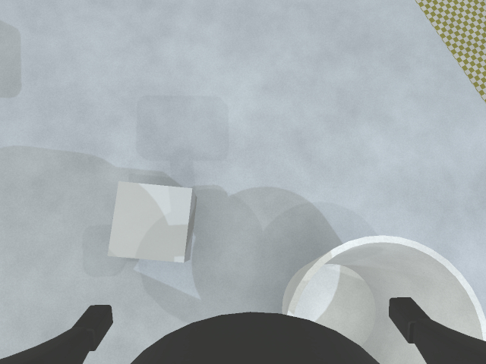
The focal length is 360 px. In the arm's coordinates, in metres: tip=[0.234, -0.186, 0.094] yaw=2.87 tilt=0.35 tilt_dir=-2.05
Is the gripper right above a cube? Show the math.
Cube: at (153, 222)
Where the gripper would land: (237, 283)
Gap right in the picture: about -0.048 m
Gap up in the picture: about 0.038 m
Picture right, in the arm's axes = (cos(yaw), sin(yaw)) = (cos(2.87), sin(2.87)) = (-0.963, 0.268)
Picture up, in the arm's axes = (-sin(yaw), cos(yaw)) = (-0.268, -0.963)
Move = gap right * picture right + gap up * picture up = -0.048 * (-0.963, 0.268) + 0.038 * (-0.268, -0.963) = (0.036, -0.049) m
Target = tip + move = (0.234, -0.186) + (0.036, -0.049) = (0.270, -0.235) m
Distance to move = sqrt(0.036^2 + (-0.049)^2) = 0.061 m
Lined up (within 0.02 m)? 0.061 >= 0.02, so no
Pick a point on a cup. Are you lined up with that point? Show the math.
Cup: at (368, 290)
Where the gripper would land: (237, 283)
Gap right in the picture: about 0.085 m
Gap up in the picture: about -0.006 m
Picture right, in the arm's axes = (cos(yaw), sin(yaw)) = (cos(2.87), sin(2.87)) = (-0.963, 0.268)
Picture up, in the arm's axes = (-sin(yaw), cos(yaw)) = (-0.268, -0.963)
Move = gap right * picture right + gap up * picture up = 0.085 * (-0.963, 0.268) + (-0.006) * (-0.268, -0.963) = (-0.080, 0.029) m
Target = tip + move = (0.234, -0.186) + (-0.080, 0.029) = (0.154, -0.157) m
Distance to move = sqrt((-0.080)^2 + 0.029^2) = 0.085 m
Lined up (within 0.02 m)? 0.085 >= 0.02, so no
